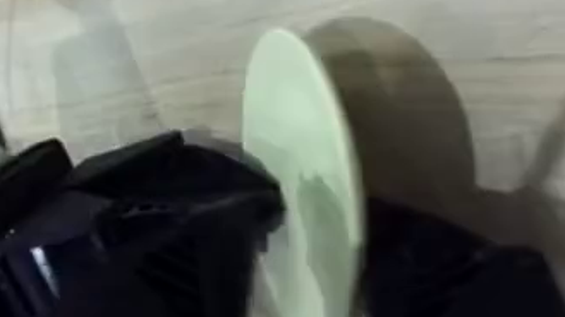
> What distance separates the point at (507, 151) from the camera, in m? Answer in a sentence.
The distance between the lens and the point at (507, 151) is 0.195 m.
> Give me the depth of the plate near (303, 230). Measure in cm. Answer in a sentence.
The plate near (303, 230) lies at roughly 22.4 cm from the camera.
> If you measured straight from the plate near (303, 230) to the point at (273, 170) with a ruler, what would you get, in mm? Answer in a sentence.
The segment joining the plate near (303, 230) and the point at (273, 170) has a length of 35 mm.
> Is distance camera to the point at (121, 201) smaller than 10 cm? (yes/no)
no
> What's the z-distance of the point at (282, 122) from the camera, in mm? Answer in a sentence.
The distance from the camera to the point at (282, 122) is 233 mm.
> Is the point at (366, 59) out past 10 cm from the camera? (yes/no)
yes
